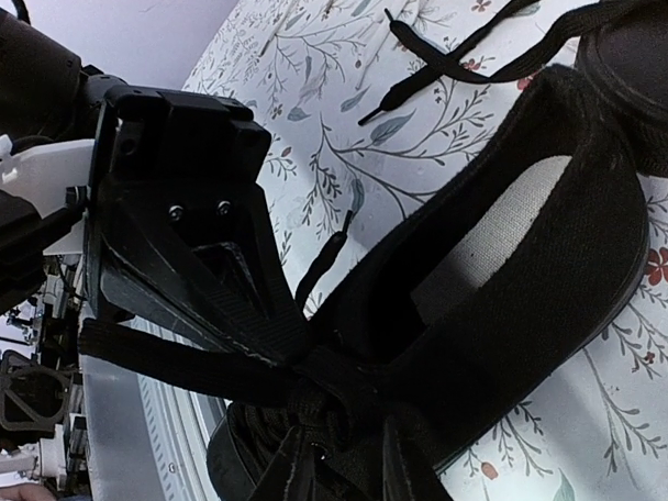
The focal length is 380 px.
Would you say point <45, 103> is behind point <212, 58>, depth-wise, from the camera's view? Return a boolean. false
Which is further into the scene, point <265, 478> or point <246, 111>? point <246, 111>
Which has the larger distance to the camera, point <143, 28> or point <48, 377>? point <48, 377>
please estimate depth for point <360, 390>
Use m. 0.095
